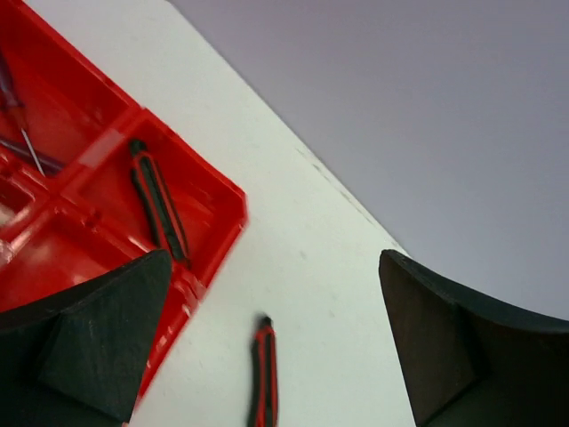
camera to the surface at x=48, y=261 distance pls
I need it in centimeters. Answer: Approximately 33.6 centimeters.
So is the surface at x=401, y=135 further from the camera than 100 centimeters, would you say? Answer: No.
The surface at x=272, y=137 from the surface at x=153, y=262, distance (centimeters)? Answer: Approximately 43.4 centimeters.
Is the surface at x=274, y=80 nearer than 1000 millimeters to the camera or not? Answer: Yes.
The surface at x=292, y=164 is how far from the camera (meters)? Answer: Approximately 0.557 meters.
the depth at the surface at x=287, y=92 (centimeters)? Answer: Approximately 50.8 centimeters.
